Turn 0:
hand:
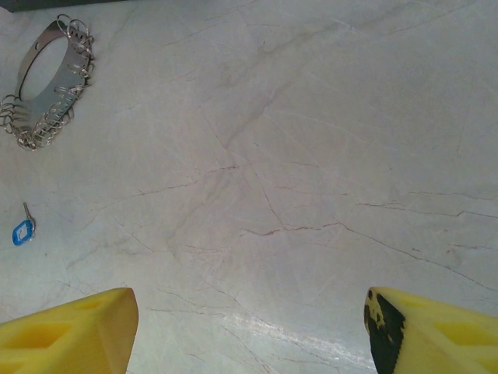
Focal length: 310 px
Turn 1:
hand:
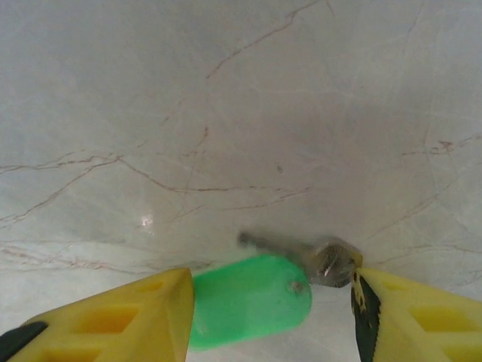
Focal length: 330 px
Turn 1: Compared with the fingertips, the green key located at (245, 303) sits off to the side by 7 mm to the left.
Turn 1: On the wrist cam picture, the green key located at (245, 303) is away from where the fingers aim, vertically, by 5 mm down.
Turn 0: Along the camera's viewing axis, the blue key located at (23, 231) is 372 mm out.
